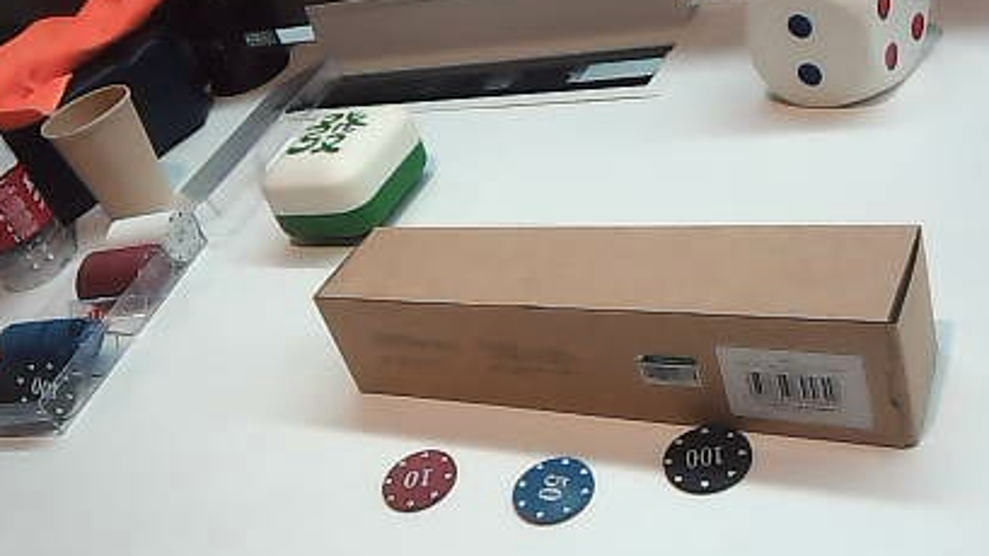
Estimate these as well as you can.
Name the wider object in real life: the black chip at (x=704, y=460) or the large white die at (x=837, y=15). large white die
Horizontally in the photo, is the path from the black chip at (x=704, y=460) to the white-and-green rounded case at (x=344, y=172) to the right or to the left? left
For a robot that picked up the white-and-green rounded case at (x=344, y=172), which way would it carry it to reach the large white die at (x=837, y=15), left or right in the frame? right
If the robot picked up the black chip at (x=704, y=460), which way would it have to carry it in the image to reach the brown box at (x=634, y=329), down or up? up
